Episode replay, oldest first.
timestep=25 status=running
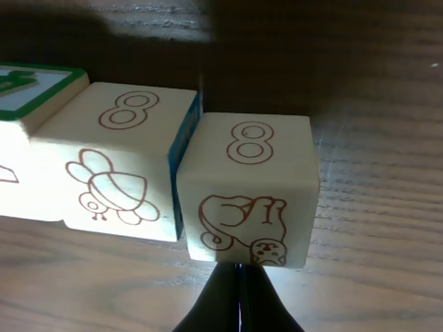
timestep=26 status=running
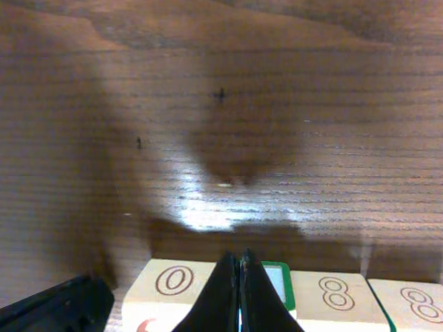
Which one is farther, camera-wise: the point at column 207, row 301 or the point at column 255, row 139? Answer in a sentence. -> The point at column 255, row 139 is deeper.
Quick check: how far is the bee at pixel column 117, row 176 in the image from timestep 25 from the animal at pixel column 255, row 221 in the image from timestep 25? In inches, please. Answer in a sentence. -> It's about 1.3 inches.
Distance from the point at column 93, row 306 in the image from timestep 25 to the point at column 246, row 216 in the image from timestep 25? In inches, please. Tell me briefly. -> Approximately 5.9 inches.
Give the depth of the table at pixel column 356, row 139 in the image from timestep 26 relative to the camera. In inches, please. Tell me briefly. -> Somewhere near 4.4 inches.
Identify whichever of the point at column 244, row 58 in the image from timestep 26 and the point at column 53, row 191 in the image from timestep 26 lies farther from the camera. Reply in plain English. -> The point at column 53, row 191 in the image from timestep 26.
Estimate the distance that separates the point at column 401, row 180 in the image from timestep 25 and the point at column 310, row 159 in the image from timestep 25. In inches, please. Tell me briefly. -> Roughly 1.7 inches.
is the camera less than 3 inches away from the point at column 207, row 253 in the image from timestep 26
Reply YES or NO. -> NO
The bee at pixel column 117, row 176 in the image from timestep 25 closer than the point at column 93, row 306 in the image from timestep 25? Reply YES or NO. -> YES
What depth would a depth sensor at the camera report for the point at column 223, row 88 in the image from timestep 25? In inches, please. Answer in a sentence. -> I'd estimate 3.2 inches.
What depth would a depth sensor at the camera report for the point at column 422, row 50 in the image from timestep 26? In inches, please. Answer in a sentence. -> I'd estimate 4.0 inches.
